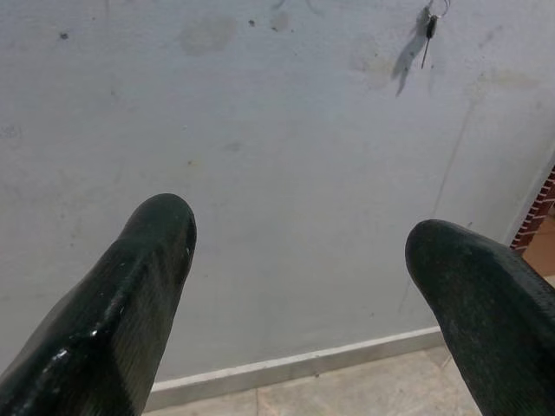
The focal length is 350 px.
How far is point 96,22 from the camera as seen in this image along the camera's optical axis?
453 mm

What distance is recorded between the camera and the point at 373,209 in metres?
0.771

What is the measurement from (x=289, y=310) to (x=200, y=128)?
1.618 feet

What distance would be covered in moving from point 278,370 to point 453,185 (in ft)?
2.110

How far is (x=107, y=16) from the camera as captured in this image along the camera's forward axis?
453mm

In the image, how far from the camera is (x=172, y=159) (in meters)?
0.573

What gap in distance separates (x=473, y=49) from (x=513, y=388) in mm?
744

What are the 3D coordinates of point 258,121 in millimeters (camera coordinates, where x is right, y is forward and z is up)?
(-38, 589, 142)

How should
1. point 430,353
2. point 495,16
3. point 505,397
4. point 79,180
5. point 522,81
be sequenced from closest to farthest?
point 505,397 → point 79,180 → point 495,16 → point 522,81 → point 430,353

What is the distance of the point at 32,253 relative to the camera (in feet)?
1.909

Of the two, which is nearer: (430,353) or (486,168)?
(486,168)

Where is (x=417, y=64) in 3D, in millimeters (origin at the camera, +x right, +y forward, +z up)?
(243, 632, 255)

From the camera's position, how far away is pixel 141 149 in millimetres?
550

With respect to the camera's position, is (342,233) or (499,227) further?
(499,227)

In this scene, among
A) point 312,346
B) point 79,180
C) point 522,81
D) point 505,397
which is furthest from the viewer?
point 312,346

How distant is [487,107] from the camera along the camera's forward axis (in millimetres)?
740

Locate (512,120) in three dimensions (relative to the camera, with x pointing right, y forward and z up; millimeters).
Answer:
(514, 783, 191)

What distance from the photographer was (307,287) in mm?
828

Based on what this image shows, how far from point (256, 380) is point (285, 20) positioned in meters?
0.837

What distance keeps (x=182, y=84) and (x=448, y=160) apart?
1.902 ft

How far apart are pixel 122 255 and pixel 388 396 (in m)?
1.092

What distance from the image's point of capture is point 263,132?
0.600 m

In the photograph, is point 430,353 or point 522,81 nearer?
point 522,81
